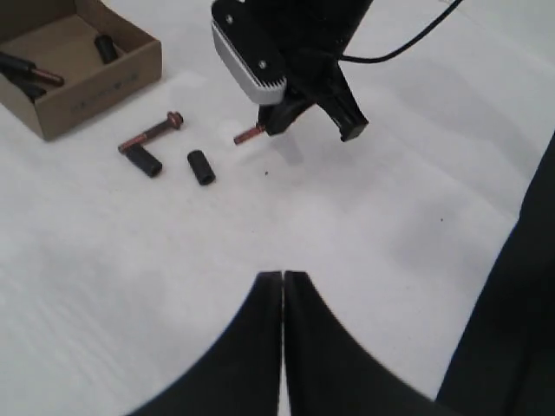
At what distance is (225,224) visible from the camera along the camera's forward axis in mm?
424

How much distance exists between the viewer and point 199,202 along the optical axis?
0.432m

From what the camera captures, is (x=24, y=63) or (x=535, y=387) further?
(x=24, y=63)

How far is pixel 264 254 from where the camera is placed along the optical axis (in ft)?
1.363

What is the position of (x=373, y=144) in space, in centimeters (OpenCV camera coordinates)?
(12.0, -5.7, 53.9)

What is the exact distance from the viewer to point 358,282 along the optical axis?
421 millimetres

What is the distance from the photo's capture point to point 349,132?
0.314 meters

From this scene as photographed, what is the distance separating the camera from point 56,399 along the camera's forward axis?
0.312m

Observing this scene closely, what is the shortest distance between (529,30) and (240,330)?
0.897 metres

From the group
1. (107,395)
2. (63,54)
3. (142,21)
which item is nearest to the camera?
(107,395)

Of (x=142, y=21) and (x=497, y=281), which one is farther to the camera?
(x=142, y=21)

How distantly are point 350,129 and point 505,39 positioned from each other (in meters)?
0.624

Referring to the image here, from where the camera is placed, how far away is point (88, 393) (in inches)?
12.50

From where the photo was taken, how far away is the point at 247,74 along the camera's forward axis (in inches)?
11.51

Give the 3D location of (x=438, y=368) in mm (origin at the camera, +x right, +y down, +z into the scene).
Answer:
(144, 162, 389)

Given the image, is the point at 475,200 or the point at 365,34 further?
the point at 365,34

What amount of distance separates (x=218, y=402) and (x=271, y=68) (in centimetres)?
26.2

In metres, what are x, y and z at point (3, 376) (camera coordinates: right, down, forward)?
(-0.198, 0.136, 0.312)

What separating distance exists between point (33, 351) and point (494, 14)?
0.866m

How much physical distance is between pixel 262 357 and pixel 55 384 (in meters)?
0.311

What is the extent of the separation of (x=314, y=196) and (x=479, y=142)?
0.273 meters

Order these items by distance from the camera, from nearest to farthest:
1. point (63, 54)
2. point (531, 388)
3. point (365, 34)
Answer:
point (531, 388), point (63, 54), point (365, 34)

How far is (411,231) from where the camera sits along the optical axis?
1.549 feet
